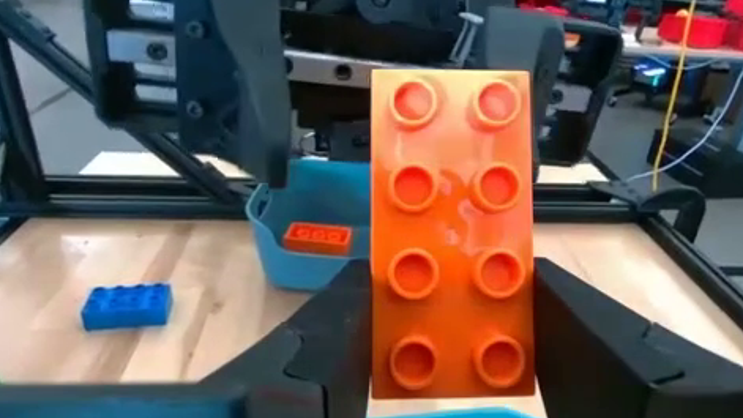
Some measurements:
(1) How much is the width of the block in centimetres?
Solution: Maybe 3.1 cm.
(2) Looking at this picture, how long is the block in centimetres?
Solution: Best guess, 6.3 cm.
